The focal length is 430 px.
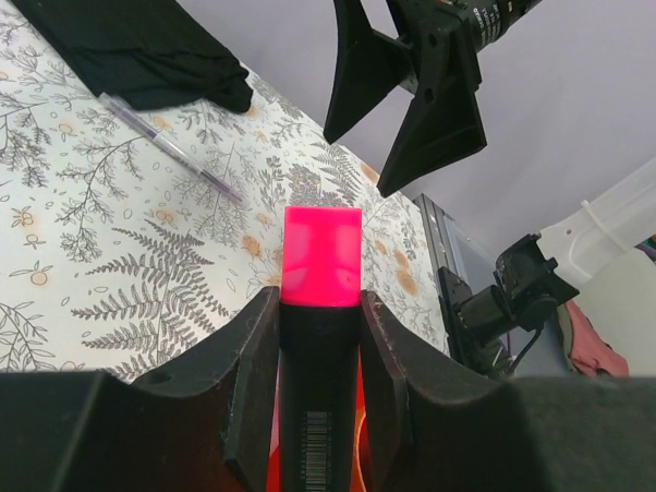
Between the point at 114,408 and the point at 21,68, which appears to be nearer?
the point at 114,408

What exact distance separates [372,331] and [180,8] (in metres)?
0.555

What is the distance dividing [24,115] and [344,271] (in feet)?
0.948

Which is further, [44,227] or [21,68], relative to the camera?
[21,68]

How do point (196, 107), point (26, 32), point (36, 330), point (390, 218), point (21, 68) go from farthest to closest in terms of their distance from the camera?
point (390, 218), point (196, 107), point (26, 32), point (21, 68), point (36, 330)

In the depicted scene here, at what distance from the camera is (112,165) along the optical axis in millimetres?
324

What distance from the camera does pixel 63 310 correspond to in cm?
23.6

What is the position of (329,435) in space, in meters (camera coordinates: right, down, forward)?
(0.001, 0.062, 0.140)

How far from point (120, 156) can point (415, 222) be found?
47.3 cm

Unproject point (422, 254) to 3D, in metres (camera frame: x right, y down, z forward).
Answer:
(0.139, 0.013, 0.632)

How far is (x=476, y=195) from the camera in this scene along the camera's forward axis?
0.792 meters

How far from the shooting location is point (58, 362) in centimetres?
21.8

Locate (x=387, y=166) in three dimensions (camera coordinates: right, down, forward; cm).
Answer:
(4.1, -5.5, 29.8)

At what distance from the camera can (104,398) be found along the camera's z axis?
32 millimetres

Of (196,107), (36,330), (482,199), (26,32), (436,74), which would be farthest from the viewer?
(482,199)

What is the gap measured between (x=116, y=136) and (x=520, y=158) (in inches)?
25.41

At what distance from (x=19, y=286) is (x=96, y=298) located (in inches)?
1.57

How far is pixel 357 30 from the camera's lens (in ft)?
1.052

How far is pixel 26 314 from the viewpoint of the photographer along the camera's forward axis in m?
0.221

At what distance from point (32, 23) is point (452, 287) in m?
0.564

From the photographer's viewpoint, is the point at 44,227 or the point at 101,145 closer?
the point at 44,227

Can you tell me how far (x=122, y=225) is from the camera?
0.978 ft

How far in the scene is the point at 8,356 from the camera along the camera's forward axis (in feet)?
0.672
